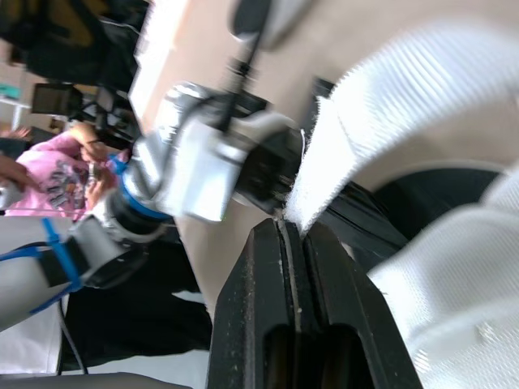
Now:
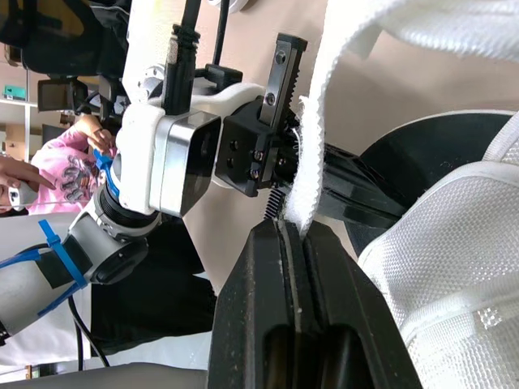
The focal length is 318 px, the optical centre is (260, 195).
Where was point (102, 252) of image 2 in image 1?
[102, 255]
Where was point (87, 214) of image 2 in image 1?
[92, 216]
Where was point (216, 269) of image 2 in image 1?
[211, 284]
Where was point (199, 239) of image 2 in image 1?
[197, 256]
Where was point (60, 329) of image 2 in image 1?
[29, 339]
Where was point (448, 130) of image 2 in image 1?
[452, 176]
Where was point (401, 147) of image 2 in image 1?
[409, 187]
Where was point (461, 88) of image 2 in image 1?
[462, 141]
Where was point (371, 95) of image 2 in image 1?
hidden
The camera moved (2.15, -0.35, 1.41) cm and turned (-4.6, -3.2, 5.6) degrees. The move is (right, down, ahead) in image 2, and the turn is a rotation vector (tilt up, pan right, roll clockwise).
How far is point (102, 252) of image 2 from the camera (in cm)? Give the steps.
In image 1: (102, 255)
Lens distortion: small
Corrected for the turn = (102, 255) rotated by (4.6, 3.2, -5.6) degrees = (131, 241)
Disparity in x = 131 - 102 = 29 px
Pixels from centre = 131 - 260 = -129 px
Depth = (focal length × move right - pixels from centre × move ahead) / disparity = (318 × 2.15 - (-129) × 1.41) / 29 = (683.7 - (-181.89)) / 29 = 865.59 / 29 = 29.8 cm
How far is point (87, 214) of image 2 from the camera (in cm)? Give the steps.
In image 1: (92, 216)
Lens distortion: small
Corrected for the turn = (92, 216) rotated by (4.6, 3.2, -5.6) degrees = (116, 205)
Disparity in x = 116 - 87 = 29 px
Pixels from centre = 116 - 260 = -144 px
Depth = (focal length × move right - pixels from centre × move ahead) / disparity = (318 × 2.15 - (-144) × 1.41) / 29 = (683.7 - (-203.04)) / 29 = 886.74 / 29 = 30.6 cm
